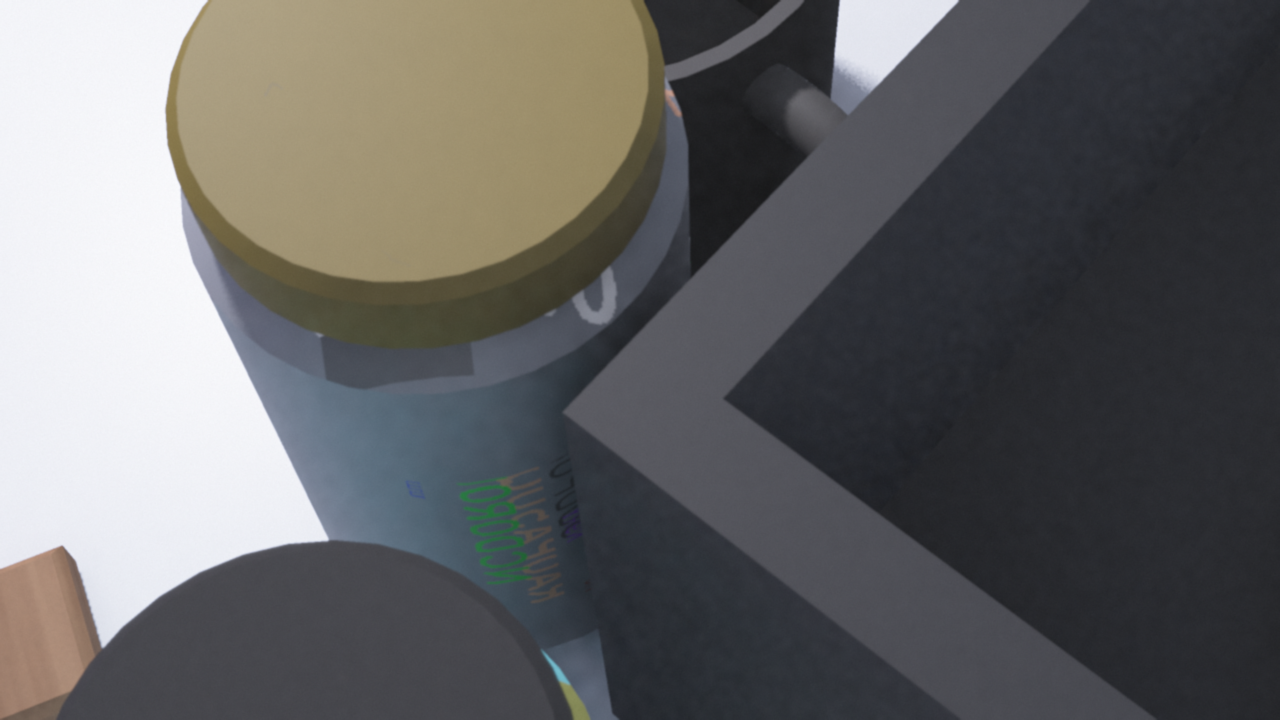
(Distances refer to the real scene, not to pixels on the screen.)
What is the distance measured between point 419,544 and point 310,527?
6.8 cm

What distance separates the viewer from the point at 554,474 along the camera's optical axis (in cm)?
25.9

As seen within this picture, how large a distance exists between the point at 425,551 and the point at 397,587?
75mm

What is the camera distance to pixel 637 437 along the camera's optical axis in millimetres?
212

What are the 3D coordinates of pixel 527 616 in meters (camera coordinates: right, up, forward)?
(-0.019, -0.043, 0.304)

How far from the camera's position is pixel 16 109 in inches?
15.15

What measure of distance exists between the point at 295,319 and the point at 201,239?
23mm

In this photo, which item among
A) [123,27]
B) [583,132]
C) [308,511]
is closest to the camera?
[583,132]

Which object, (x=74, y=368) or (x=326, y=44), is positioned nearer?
(x=326, y=44)

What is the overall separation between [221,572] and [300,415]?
0.05 meters

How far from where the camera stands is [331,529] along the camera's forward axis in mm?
297

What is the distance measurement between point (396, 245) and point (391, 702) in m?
0.05

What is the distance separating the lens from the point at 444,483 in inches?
10.00

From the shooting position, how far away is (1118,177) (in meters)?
0.33

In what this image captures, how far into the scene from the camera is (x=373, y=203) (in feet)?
0.72

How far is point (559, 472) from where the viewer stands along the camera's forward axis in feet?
0.85

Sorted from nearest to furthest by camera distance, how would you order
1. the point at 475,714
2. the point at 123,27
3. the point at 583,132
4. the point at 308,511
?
the point at 475,714
the point at 583,132
the point at 308,511
the point at 123,27

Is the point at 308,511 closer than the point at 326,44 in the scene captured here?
No

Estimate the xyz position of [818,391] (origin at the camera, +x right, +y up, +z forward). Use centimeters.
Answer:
(2.4, -0.4, 24.6)

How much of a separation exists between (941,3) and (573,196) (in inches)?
7.62

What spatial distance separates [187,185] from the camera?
22.3 centimetres

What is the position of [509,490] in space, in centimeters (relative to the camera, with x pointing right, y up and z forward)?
(-1.8, -1.8, 25.8)

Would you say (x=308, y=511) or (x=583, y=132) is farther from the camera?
(x=308, y=511)
